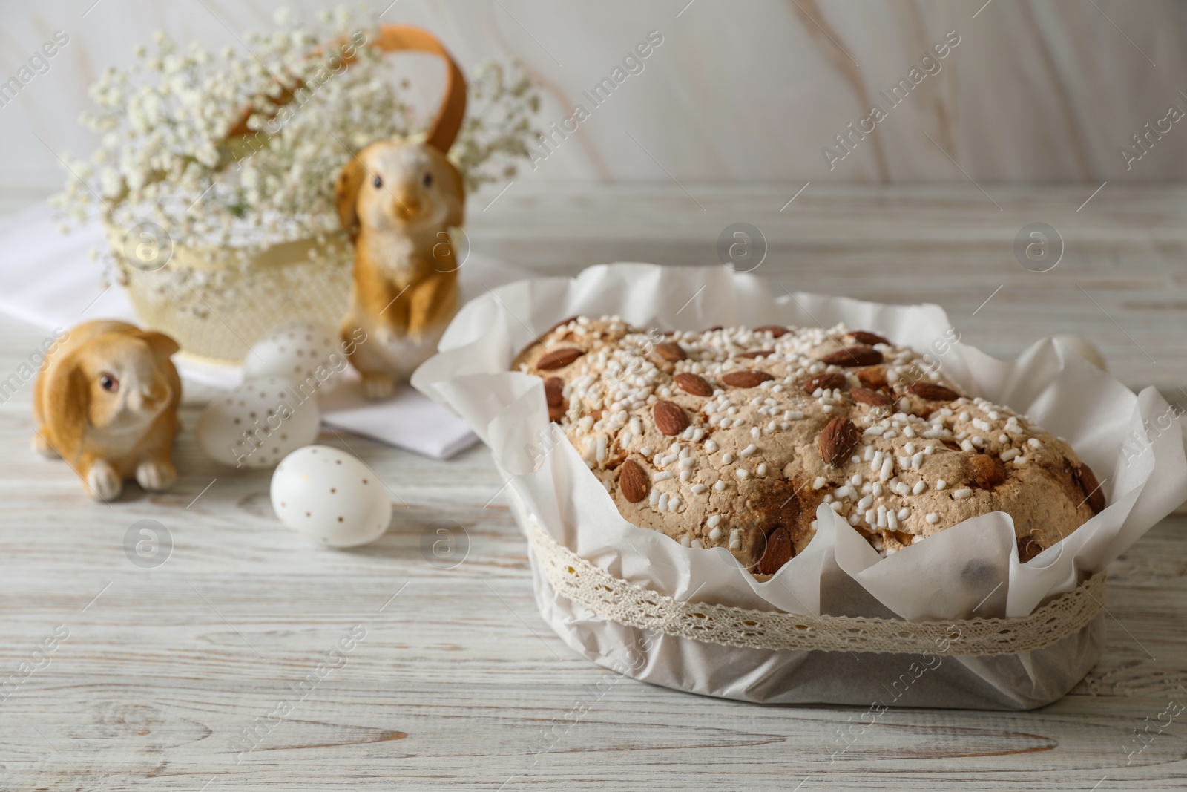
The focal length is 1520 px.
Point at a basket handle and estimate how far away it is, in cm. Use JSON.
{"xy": [405, 44], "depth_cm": 74.5}
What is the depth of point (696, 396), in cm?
56.2
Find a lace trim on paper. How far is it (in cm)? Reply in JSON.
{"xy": [809, 629], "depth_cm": 52.1}
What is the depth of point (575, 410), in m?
0.574
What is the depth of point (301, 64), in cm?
71.1
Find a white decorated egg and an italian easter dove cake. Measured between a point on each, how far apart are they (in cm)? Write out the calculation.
White decorated egg: at (258, 423), depth ~ 65.9 cm
Italian easter dove cake: at (798, 439), depth ~ 53.8 cm
Offset across the image ~ 21.8 cm
Depth offset = 65.9 - 53.8 = 12.1 cm
Straight-line distance = sqrt(offset across the image**2 + depth offset**2) = sqrt(21.8**2 + 12.1**2) = 24.9 cm
